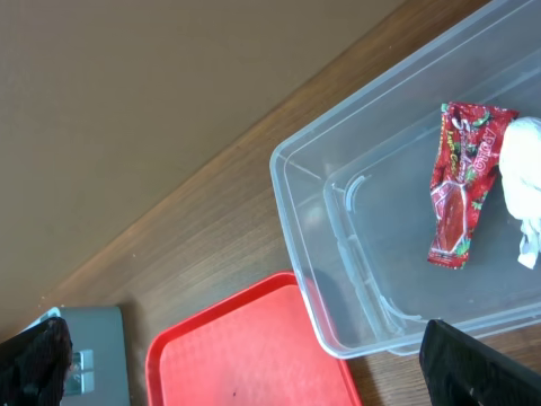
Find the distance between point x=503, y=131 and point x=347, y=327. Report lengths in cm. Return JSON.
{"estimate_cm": 19.9}

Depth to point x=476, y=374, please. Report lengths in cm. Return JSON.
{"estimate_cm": 7.6}

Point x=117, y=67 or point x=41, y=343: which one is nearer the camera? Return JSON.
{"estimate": "point x=41, y=343"}

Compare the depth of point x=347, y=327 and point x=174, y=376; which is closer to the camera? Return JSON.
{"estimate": "point x=347, y=327"}

